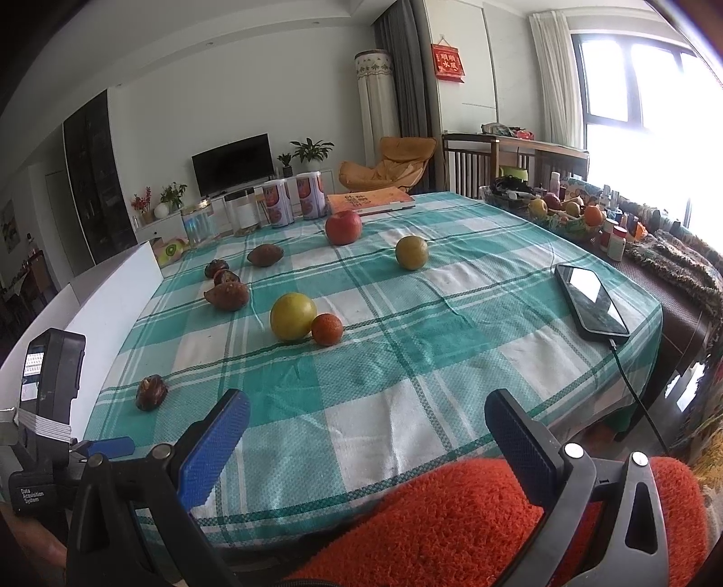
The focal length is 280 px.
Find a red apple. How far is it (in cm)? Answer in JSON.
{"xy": [342, 227], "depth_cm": 47.7}
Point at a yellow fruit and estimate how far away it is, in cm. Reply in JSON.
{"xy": [294, 310], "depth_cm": 27.8}
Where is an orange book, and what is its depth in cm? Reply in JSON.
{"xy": [387, 198], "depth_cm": 67.4}
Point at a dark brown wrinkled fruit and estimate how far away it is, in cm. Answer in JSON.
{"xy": [152, 392], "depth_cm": 21.7}
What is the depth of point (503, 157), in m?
2.156
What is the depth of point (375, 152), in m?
2.588
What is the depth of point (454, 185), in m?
2.263
